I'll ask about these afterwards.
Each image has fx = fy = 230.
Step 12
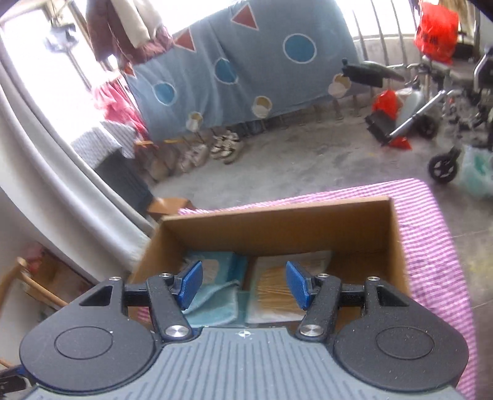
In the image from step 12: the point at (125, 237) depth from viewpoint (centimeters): 110.3
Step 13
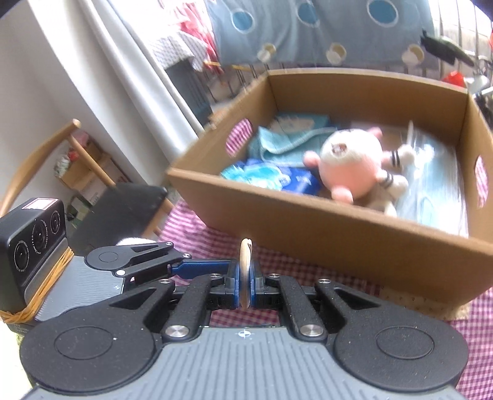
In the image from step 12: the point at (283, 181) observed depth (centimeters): 123.5
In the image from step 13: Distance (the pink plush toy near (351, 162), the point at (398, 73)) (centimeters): 161.0
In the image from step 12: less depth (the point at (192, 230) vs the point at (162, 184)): point at (192, 230)
